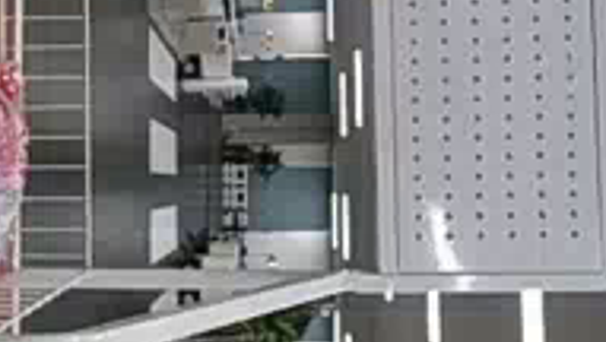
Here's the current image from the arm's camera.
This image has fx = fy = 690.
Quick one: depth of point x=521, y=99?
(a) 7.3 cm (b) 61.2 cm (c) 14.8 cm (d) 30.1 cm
b
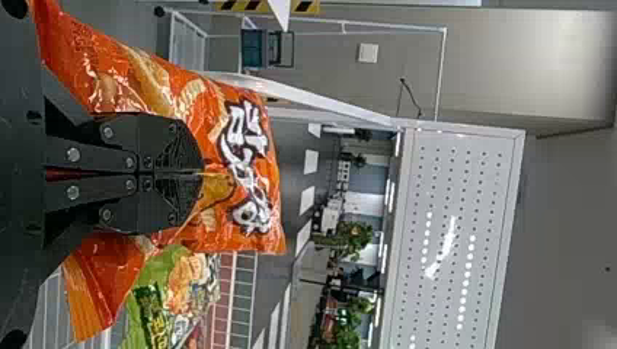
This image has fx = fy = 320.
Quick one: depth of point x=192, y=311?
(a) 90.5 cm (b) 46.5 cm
b
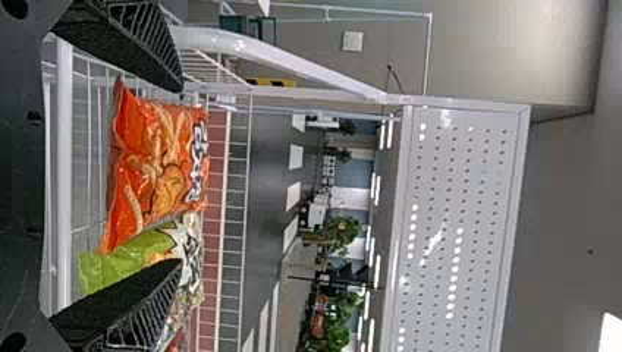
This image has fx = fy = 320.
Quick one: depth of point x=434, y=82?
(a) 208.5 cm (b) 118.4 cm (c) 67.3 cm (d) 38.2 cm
a
